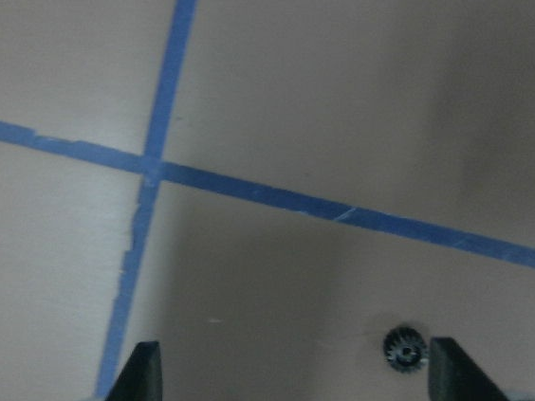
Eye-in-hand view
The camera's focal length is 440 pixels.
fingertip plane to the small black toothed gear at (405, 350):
0.074 meters
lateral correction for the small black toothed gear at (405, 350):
right
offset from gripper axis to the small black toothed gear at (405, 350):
0.067 meters right and 0.037 meters down
